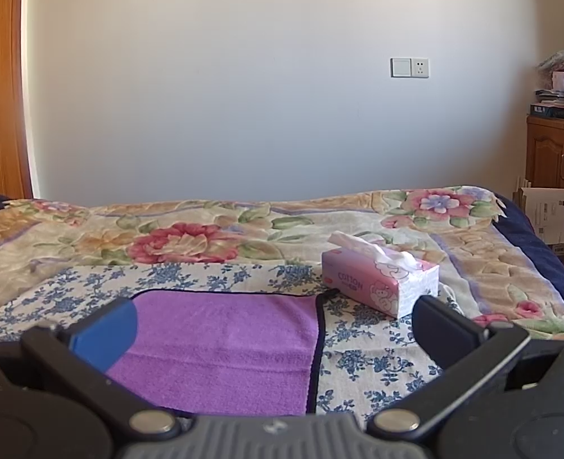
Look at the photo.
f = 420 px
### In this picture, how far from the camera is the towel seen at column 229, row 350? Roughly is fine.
Close to 46 cm.

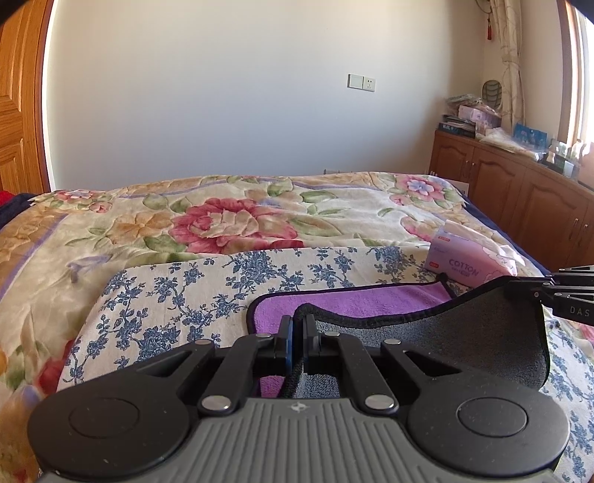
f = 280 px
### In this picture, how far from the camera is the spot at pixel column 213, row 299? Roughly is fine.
Close to 33 cm.

